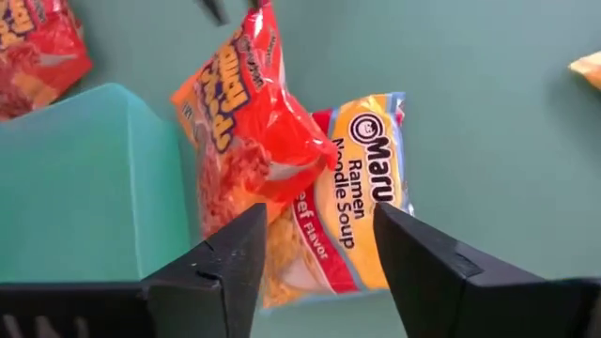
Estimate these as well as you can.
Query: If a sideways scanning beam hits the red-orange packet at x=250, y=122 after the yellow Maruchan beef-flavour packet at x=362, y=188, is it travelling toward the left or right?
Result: left
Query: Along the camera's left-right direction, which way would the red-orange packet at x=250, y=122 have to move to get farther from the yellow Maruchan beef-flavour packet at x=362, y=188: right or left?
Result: left
